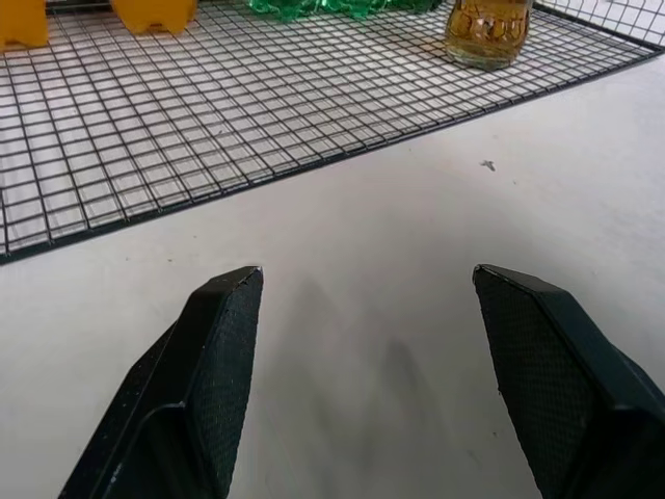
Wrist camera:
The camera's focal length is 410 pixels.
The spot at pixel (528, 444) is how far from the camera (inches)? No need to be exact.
3 in

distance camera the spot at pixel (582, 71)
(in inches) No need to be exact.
11 in

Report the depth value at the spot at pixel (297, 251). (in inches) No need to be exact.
6 in

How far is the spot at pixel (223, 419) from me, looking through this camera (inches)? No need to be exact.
3 in

